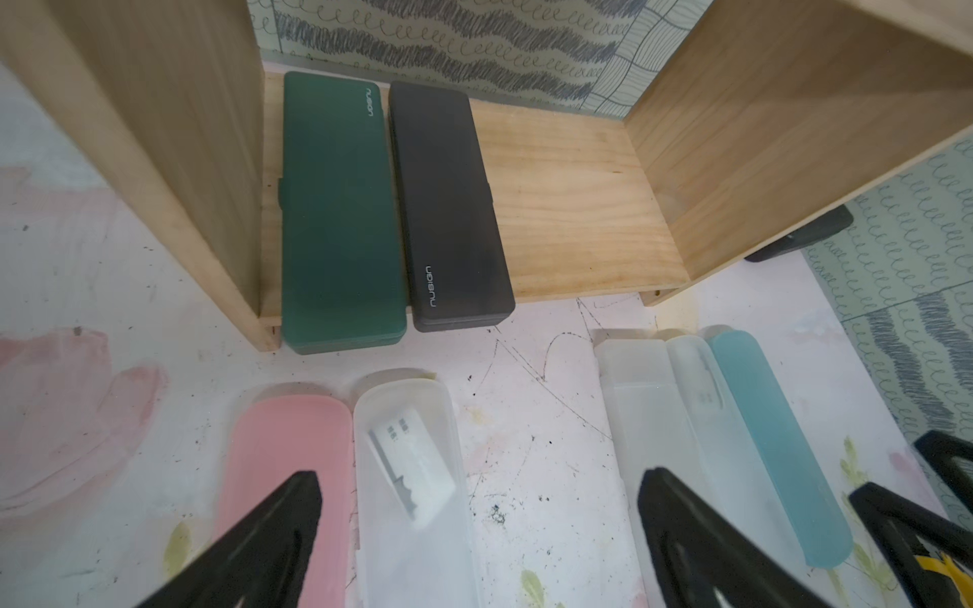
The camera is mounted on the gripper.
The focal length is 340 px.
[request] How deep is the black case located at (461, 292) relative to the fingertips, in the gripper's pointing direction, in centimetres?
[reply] 14.1 cm from the fingertips.
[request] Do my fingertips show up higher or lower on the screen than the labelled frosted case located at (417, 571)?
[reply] In the picture, the fingertips appear higher than the labelled frosted case located at (417, 571).
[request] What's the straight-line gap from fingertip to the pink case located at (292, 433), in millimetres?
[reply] Close to 192 mm.
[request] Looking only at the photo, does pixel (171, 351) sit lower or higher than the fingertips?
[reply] Pixel (171, 351) is higher in the photo.
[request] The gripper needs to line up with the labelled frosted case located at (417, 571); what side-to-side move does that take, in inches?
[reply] 1.7 in left or so.
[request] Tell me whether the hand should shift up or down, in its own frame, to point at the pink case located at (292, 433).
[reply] For pointing at the pink case located at (292, 433), the required vertical shift in gripper coordinates is down.
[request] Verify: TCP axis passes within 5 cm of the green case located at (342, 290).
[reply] No
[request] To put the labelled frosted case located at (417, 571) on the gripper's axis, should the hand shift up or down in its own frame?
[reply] To aim directly at the labelled frosted case located at (417, 571), the end effector must shift, in its own frame, down.
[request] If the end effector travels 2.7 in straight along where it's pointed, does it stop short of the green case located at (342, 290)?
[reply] Yes
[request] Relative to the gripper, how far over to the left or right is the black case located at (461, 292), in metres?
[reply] 0.013 m left to line up with the black case located at (461, 292).
